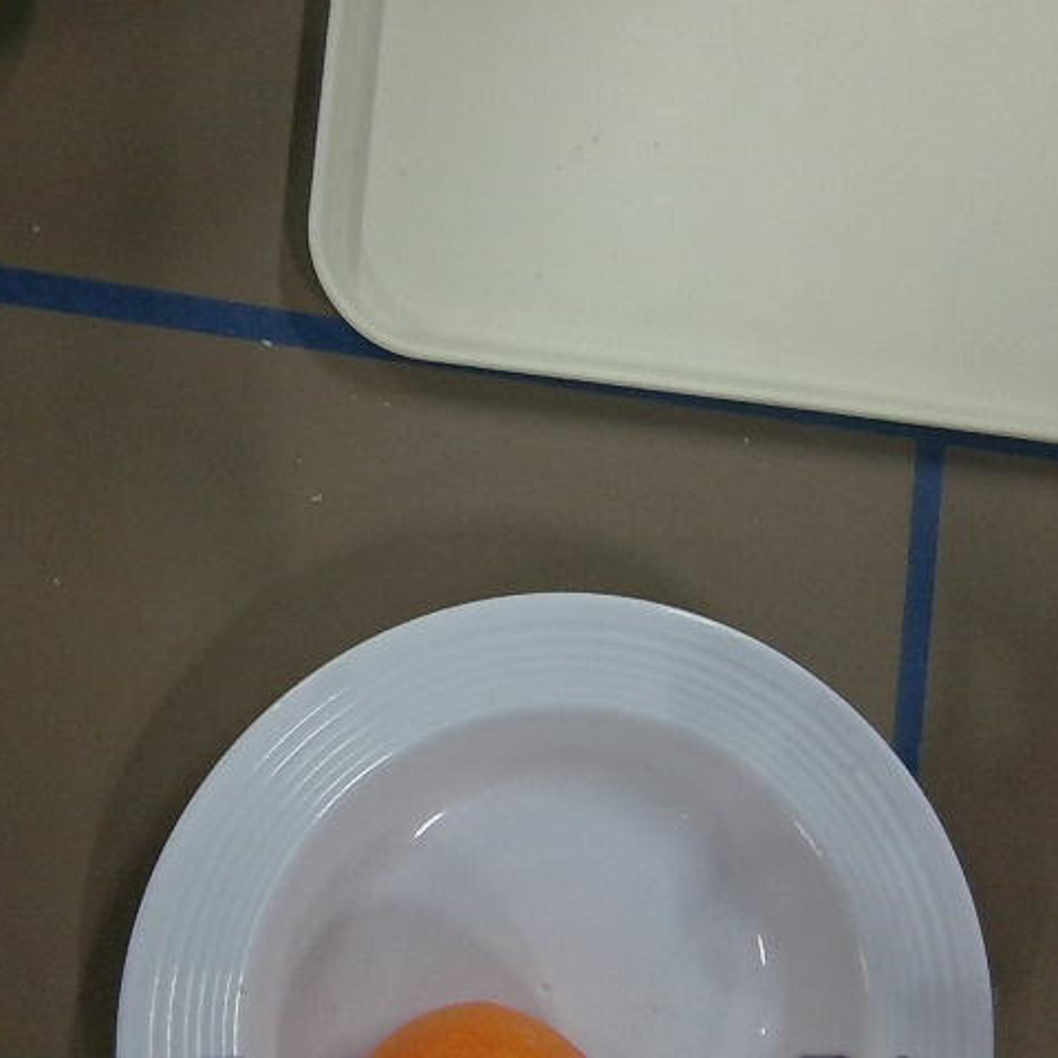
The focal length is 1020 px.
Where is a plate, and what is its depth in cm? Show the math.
Pixel: (589, 814)
Edge pixels: (177, 826), (937, 826)
Apparent size = 937 − 177 = 760 px
Real size ≈ 20.8 cm
Distance from the camera = focal length × real size / apparent size = 1020 × 20.8 / 760 = 27.9 cm
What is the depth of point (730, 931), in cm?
30.2
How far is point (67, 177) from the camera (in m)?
0.283
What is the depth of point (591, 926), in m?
0.294
